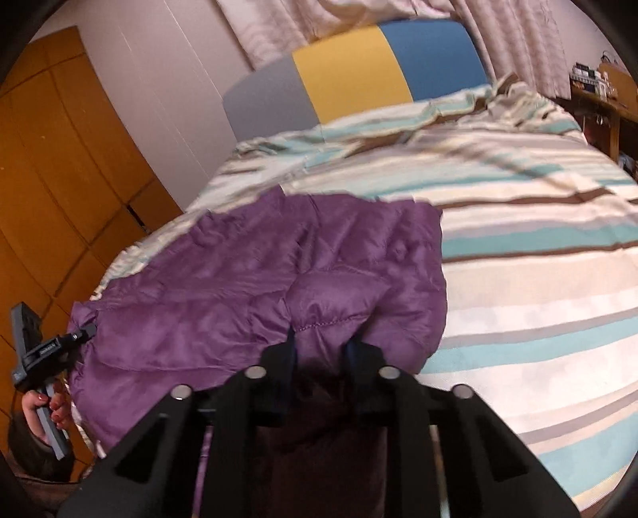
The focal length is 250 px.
Is the point at (353, 319) nearer the camera than the point at (472, 153) is? (yes/no) Answer: Yes.
Say the depth of the point at (376, 326). I need it in centimetres. Roughly is fine. Answer: 13
Please estimate how far the point at (323, 294) lies from the point at (188, 195). I need it in centimetres. Roughly is fine. Answer: 187
Seen from the camera, which is farther off, the point at (376, 95) or the point at (323, 294)? Answer: point at (376, 95)
how much further is the point at (188, 195) than the point at (253, 61) from the cam
I need it in centimetres. Roughly is fine. Answer: 76
Determine the distance from the point at (353, 319) to the point at (376, 95). I need it in centimetres. Roughly is fine. Answer: 94
